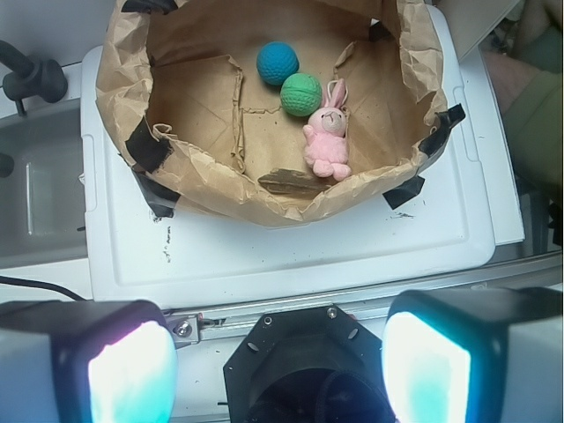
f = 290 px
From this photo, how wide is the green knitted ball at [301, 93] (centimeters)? 3.9
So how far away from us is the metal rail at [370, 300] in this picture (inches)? 11.0
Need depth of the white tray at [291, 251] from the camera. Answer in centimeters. 28.8
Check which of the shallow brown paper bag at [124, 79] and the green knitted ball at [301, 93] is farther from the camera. green knitted ball
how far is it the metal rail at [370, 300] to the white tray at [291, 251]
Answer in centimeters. 9.1
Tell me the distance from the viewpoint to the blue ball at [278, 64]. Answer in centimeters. 27.2
